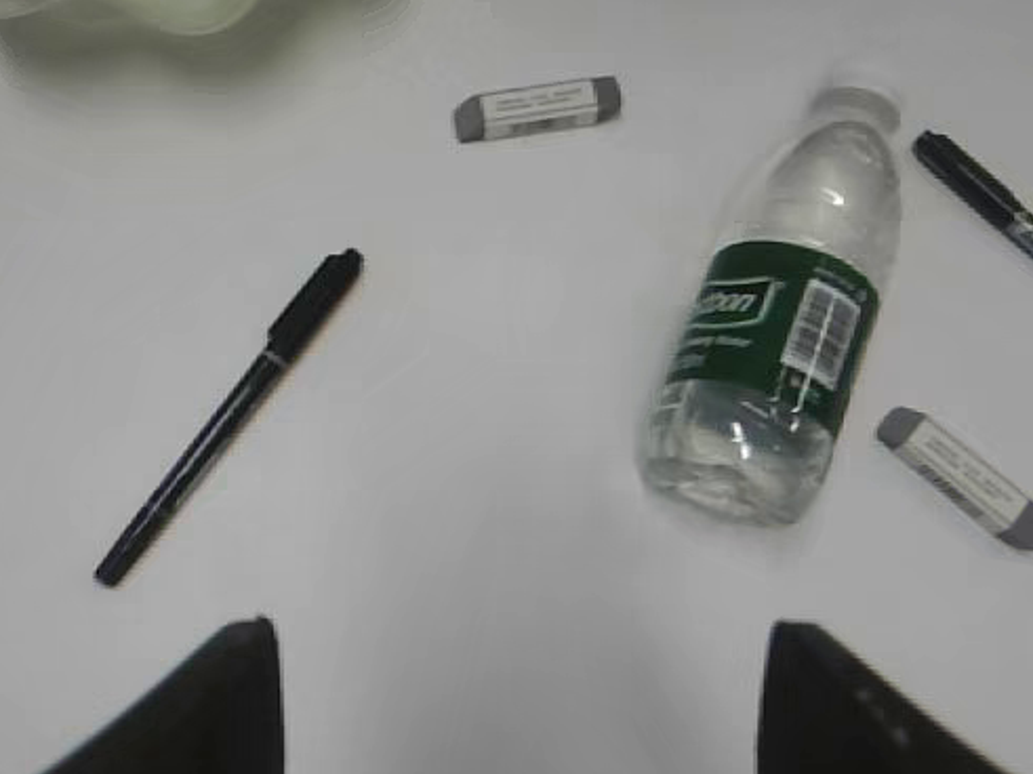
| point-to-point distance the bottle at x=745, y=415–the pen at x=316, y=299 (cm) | 15.4 |
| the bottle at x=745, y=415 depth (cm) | 31.9 |
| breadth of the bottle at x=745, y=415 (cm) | 5.6 |
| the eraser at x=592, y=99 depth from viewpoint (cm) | 39.9 |
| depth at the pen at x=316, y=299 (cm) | 36.7 |
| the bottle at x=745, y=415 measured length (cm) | 16.5 |
